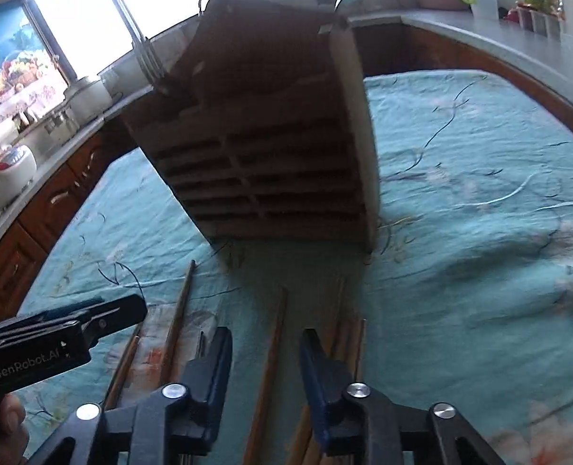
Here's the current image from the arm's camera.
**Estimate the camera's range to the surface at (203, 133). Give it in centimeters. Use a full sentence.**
The surface at (203, 133) has a depth from the camera of 16.0 centimeters.

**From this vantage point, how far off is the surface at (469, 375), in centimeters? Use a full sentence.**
From where the picture was taken, the surface at (469, 375) is about 11.3 centimeters away.

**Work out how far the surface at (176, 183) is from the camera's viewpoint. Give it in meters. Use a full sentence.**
The camera sees the surface at (176, 183) at a depth of 0.202 meters.

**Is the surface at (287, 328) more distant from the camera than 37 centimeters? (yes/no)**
No.

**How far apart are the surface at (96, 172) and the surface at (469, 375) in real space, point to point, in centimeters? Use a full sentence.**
The distance from the surface at (96, 172) to the surface at (469, 375) is 145.1 centimeters.

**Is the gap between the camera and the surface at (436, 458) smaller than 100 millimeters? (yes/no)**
Yes.

